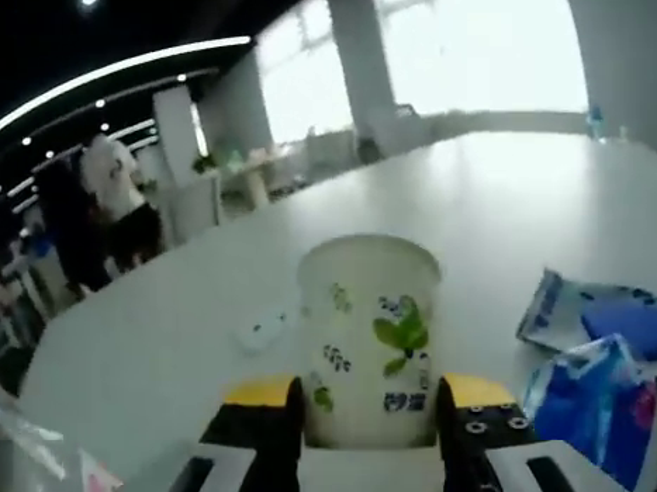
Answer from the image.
what is distance of the point at (328, 79) to the camera
In m, please.
Answer:
Close to 3.088 m.
Where along the depth axis is the point at (490, 27), counting from the camera in m?
Answer:
Looks like 1.555 m.
How far is the point at (206, 406) located from the point at (490, 27) in m?
Answer:
My estimate is 2.586 m.
Work out how far the point at (352, 85) is from the camera's viewpoint. In m, please.
Answer:
2.836 m from the camera.
Estimate how far from the lens the point at (206, 406) is. In m, please.
Answer:
Approximately 0.231 m.
What's the depth to the point at (486, 234) in m?
Answer:
It's 0.399 m away.
